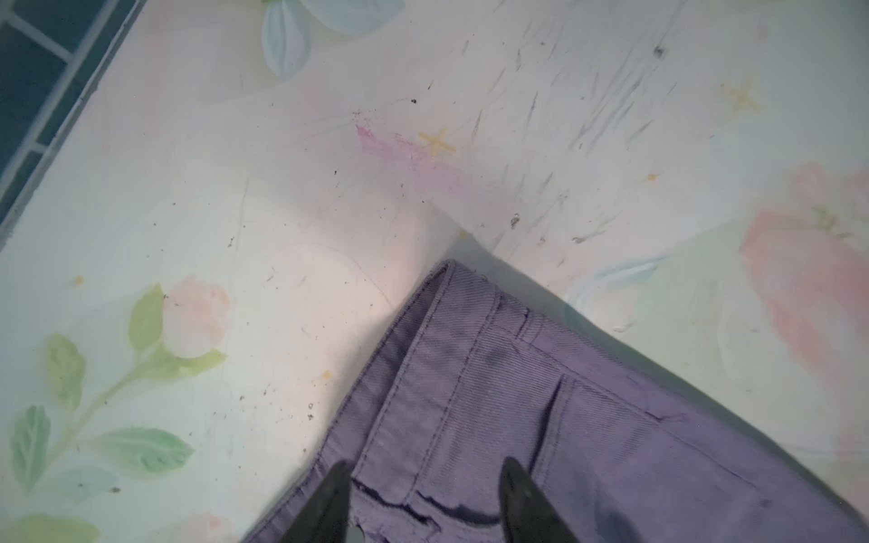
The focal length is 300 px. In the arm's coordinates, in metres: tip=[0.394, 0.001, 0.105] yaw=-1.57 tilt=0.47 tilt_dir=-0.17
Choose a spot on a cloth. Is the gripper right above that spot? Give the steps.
Cloth: at (481, 383)
Where the gripper would land: (415, 373)
Error right in the image ≈ 0.040 m
Error up in the image ≈ -0.007 m
Image right, in the arm's axes = (cos(yaw), sin(yaw)) = (cos(-1.57), sin(-1.57)) = (0.001, -1.000)
Image up, in the arm's axes = (-sin(yaw), cos(yaw)) = (1.000, 0.001)
Move = error right × image right + error up × image up = 0.040 × (0.001, -1.000) + (-0.007) × (1.000, 0.001) = (-0.007, -0.040) m
Goal = tip + move = (0.394, 0.001) + (-0.007, -0.040) = (0.387, -0.039) m
Distance to move = √((-0.007)² + (-0.040)²) = 0.041 m
Lined up (within 0.02 m)? 0.041 ≥ 0.02, so no
